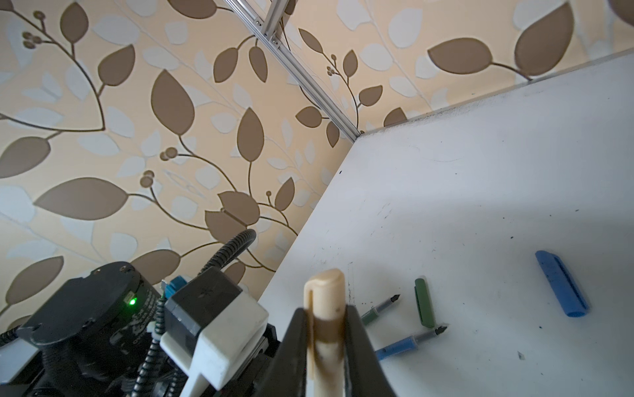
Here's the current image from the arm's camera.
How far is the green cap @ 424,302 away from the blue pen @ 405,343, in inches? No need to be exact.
I'd say 2 inches.
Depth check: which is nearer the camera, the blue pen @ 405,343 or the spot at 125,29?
The blue pen @ 405,343 is closer to the camera.
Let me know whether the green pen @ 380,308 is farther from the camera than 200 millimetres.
yes
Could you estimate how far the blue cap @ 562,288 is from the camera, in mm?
202 millimetres or so.
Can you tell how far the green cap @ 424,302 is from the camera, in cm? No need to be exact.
Roughly 29 centimetres from the viewpoint.
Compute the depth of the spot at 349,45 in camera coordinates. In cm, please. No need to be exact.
56 centimetres from the camera.
